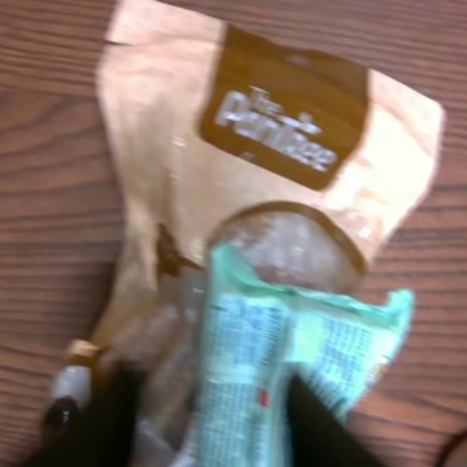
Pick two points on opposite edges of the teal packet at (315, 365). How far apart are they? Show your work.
True span: about 6.1 cm
Endpoints: (202, 353), (379, 373)
Apparent span = sqrt((379 - 202)^2 + (373 - 353)^2) = 178 px
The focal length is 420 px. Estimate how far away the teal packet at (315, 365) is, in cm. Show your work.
Distance from the camera = focal length * true span / apparent span = 420 * 6.1 / 178 = 14.4 cm
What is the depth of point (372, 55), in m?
0.203
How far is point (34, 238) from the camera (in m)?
0.203
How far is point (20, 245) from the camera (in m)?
0.203
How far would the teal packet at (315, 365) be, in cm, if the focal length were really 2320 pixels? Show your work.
Distance from the camera = focal length * true span / apparent span = 2320 * 6.1 / 178 = 79.5 cm
